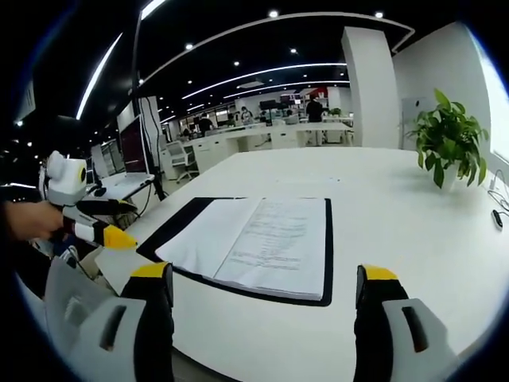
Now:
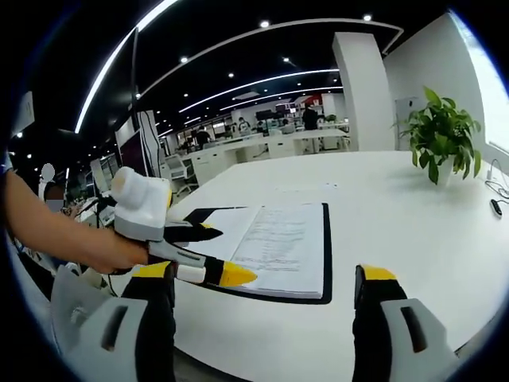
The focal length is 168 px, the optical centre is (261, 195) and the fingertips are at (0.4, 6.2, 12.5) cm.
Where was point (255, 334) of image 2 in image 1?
[254, 334]
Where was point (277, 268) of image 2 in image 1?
[276, 266]
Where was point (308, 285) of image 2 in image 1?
[307, 285]
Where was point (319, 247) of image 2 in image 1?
[320, 244]
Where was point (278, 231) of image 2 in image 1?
[279, 226]
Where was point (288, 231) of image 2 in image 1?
[289, 227]
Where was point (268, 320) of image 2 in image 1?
[266, 320]
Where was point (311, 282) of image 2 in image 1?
[311, 282]
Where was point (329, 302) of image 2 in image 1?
[329, 305]
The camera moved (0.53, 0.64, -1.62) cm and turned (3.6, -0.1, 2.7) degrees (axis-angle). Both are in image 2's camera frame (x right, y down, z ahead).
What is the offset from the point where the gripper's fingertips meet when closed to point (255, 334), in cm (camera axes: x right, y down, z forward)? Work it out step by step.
In image 1: (254, 334)
Lens distortion: too large to triangulate
Depth by eye ≈ 17.7 cm
Right of the camera ≈ -0.8 cm
Down from the camera ≈ 19.7 cm
From the fingertips = (right, down, depth) − fingertips = (-0.8, 19.7, 17.7) − (0.4, 6.2, 12.5) = (-1.2, 13.5, 5.2) cm
Is that point where the fingertips would close? no
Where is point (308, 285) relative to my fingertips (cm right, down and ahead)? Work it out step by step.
In image 1: (307, 285)
Lens distortion: large, but it has little effect on this depth
Without the rotation = (307, 285) rotated by (-3.6, 0.1, -2.7) degrees = (314, 297)
Shift in y = 297 − 285 = 12 px
Pixels from centre = 297 − 195 = 102 px
Depth = (focal length × move down − pixels from centre × move ahead) ÷ shift = (168 × 0.64 − 102 × (-1.62)) ÷ 12 = (107.52 − (-165.24)) ÷ 12 = 272.76 ÷ 12 = 22.7 cm
Right of the camera ≈ 7.3 cm
Down from the camera ≈ 13.9 cm
From the fingertips = (right, down, depth) − fingertips = (7.3, 13.9, 22.7) − (0.4, 6.2, 12.5) = (6.9, 7.7, 10.2) cm
Is that point where the fingertips would close? no
